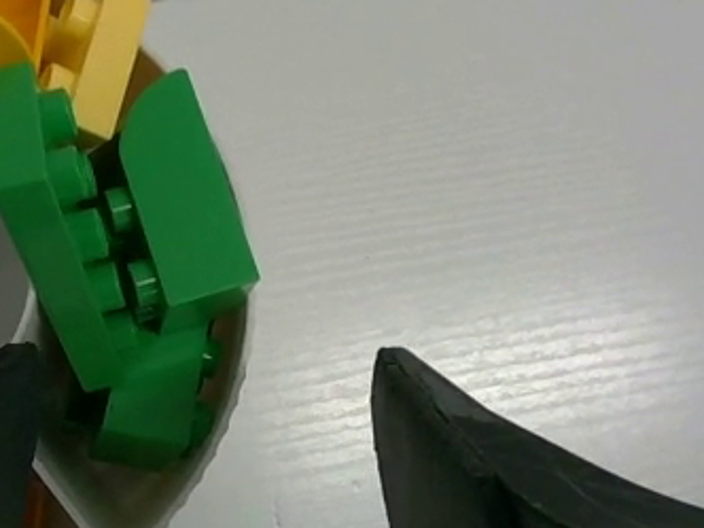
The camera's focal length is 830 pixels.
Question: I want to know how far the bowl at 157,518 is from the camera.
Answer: Roughly 16.7 cm.

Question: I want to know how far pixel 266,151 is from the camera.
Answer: Roughly 27.6 cm.

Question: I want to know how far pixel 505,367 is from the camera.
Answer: Roughly 28.3 cm.

